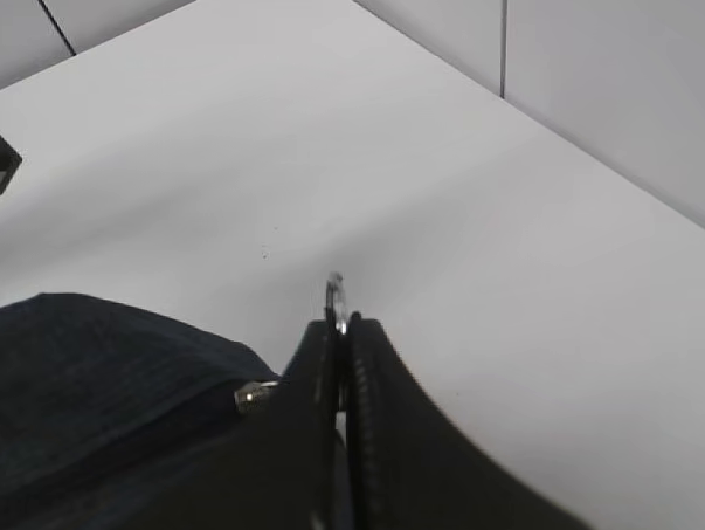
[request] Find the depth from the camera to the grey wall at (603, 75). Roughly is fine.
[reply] 39 centimeters.
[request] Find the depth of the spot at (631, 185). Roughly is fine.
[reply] 41 centimeters.
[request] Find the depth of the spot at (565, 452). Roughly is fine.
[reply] 31 centimeters.
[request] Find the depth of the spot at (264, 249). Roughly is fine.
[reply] 44 centimeters.
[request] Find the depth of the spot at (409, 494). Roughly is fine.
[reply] 6 centimeters.
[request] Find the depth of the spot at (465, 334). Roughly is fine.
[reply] 37 centimeters.
